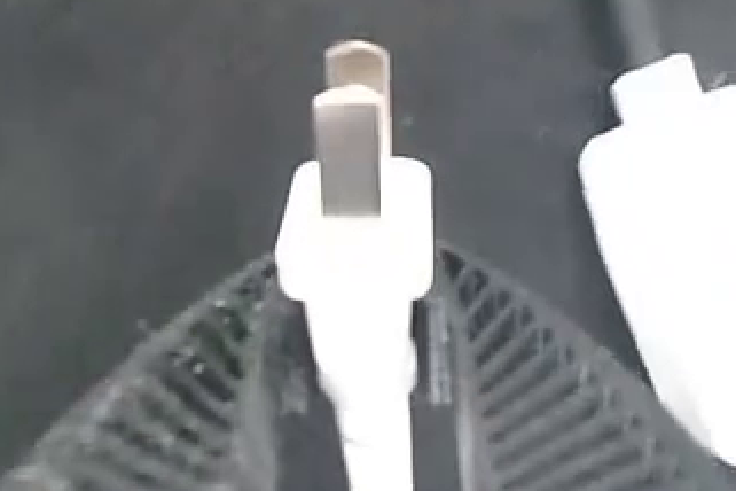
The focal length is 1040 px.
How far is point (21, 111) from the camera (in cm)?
14.9
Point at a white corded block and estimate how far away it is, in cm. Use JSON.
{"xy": [725, 258], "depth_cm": 14.5}
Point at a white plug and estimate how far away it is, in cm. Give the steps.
Pixel: (354, 246)
Edges: (280, 278), (432, 278)
Size in pixels = 432 - 280 = 152 px
Physical size ≈ 1.6 cm
Depth = focal length × physical size / size in pixels = 1040 × 1.6 / 152 = 10.9 cm
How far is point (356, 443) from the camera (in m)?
0.118
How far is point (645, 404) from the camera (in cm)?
9.7
